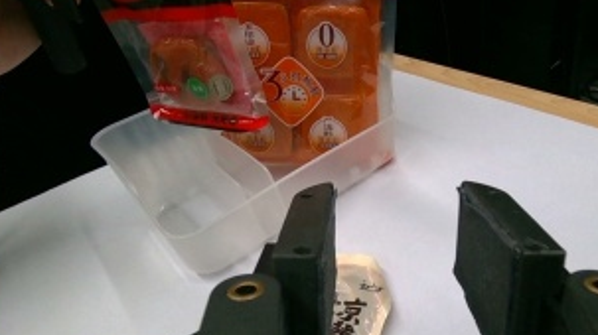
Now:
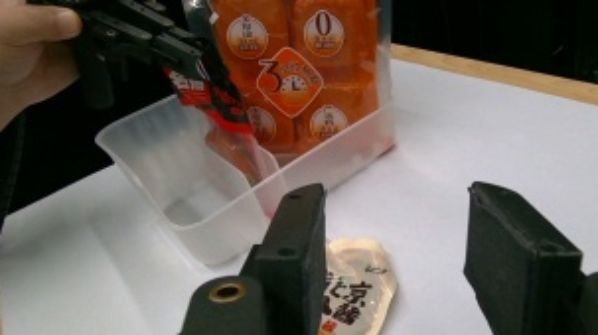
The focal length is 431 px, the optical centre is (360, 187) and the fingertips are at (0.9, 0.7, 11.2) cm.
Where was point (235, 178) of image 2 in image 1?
[231, 187]
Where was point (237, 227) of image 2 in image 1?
[233, 237]
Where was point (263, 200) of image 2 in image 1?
[259, 211]
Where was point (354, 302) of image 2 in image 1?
[348, 320]
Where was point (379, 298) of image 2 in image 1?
[374, 317]
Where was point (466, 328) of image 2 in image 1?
out of view
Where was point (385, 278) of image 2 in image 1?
[380, 296]
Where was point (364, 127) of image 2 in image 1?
[363, 139]
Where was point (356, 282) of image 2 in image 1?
[350, 299]
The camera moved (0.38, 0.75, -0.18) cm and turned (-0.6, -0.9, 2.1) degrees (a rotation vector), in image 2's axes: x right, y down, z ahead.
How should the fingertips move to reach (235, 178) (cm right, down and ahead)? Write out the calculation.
In image 1: (231, 187)
Lens distortion: small
Without the rotation = (231, 187) rotated by (0.6, 0.9, -2.1) degrees = (238, 187)
Shift in y = 187 - 178 = 9 px, too small to triangulate
Depth by eye: about 33.5 cm
Right of the camera = (x - centre x) * depth / focal length = (235 - 360) * 33.5 / 431 = -9.7 cm
Down from the camera = (y - centre y) * depth / focal length = (178 - 187) * 33.5 / 431 = -0.7 cm
From the fingertips = (right, down, depth) - fingertips = (-9.7, -0.7, 33.5) - (0.9, 0.7, 11.2) = (-10.6, -1.4, 22.3) cm
Would closing now pinch that exact spot? no
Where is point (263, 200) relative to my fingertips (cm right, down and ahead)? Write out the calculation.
In image 1: (259, 211)
Lens distortion: small
Without the rotation = (259, 211) rotated by (0.6, 0.9, -2.1) degrees = (267, 210)
Shift in y = 210 - 200 = 10 px
Pixels from centre = 210 - 187 = 23 px
Depth = (focal length * move down - pixels from centre * move ahead) / shift = (431 * 0.75 - 23 * (-0.18)) / 10 = (323.25 - (-4.14)) / 10 = 327.39 / 10 = 32.7 cm
Right of the camera = (x - centre x) * depth / focal length = (263 - 360) * 32.7 / 431 = -7.4 cm
Down from the camera = (y - centre y) * depth / focal length = (200 - 187) * 32.7 / 431 = 1.0 cm
From the fingertips = (right, down, depth) - fingertips = (-7.4, 1.0, 32.7) - (0.9, 0.7, 11.2) = (-8.3, 0.3, 21.5) cm
Would closing now pinch that exact spot? no
